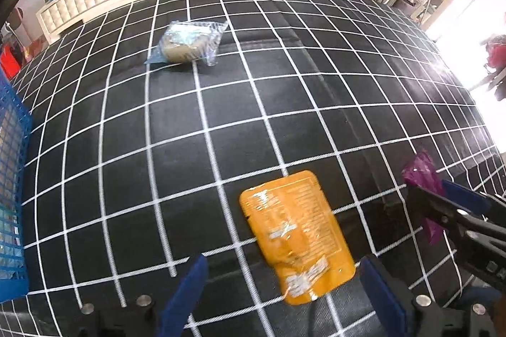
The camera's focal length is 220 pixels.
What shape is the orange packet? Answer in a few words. A rectangle with rounded corners
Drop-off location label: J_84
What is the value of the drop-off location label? The drop-off location label is J_84.
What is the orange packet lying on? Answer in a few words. A black surface with white grid lines
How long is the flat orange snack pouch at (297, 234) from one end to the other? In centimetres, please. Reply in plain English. That's around 8.7 centimeters.
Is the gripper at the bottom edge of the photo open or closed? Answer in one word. Open
